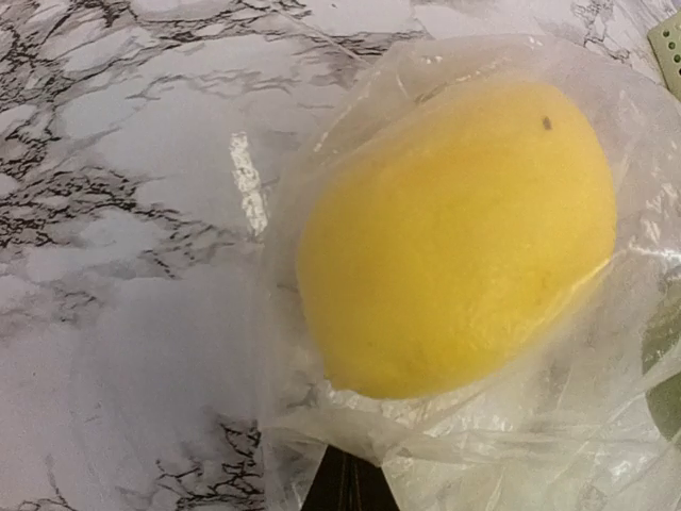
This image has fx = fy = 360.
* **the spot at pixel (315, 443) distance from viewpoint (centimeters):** 10.0
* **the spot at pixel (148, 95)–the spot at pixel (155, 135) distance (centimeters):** 1.5
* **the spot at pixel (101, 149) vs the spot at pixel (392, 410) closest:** spot at pixel (101, 149)
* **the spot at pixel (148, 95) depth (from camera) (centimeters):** 9.3
